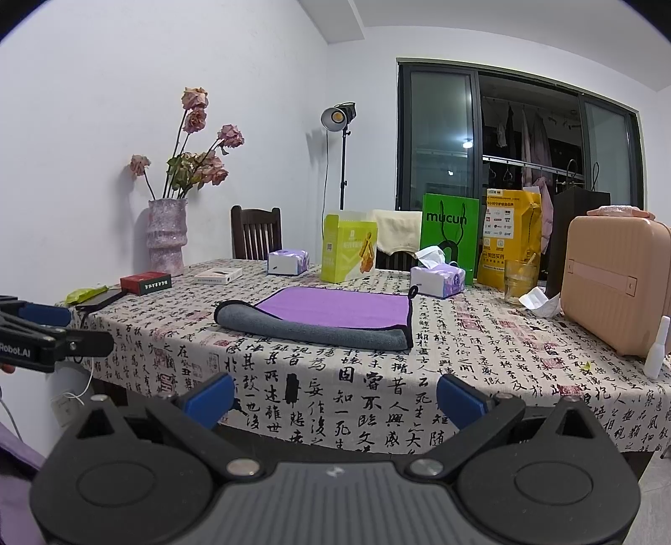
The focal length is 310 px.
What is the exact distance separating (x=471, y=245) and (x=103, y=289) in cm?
103.9

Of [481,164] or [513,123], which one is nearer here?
[481,164]

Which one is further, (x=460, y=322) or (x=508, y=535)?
(x=460, y=322)

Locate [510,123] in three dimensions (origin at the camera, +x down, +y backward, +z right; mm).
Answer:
(-2079, -2787, 2013)

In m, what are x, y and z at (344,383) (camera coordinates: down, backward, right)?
(0.096, -0.360, 0.008)

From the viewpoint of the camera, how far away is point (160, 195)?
88.7cm

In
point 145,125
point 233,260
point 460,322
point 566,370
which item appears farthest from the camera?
point 233,260

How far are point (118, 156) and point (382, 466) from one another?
1.01 m

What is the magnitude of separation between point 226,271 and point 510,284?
2.461 feet

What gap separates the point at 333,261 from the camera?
2.709ft

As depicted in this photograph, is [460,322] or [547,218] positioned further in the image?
[547,218]

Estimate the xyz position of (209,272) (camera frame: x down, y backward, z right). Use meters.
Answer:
(-0.081, -0.822, -0.361)

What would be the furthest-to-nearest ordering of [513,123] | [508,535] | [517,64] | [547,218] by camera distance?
[513,123] → [547,218] → [517,64] → [508,535]

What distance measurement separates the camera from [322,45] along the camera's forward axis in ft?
6.35

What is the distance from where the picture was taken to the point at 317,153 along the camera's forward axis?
220.5 cm

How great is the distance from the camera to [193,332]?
1.457 feet

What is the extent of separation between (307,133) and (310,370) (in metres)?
2.07

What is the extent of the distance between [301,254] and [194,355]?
595 mm

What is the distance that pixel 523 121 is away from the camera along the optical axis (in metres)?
2.71

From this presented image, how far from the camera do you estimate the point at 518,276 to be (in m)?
0.67

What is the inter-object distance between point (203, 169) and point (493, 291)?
91.9 centimetres

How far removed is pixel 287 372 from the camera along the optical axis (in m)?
0.38

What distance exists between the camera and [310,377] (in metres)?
0.37
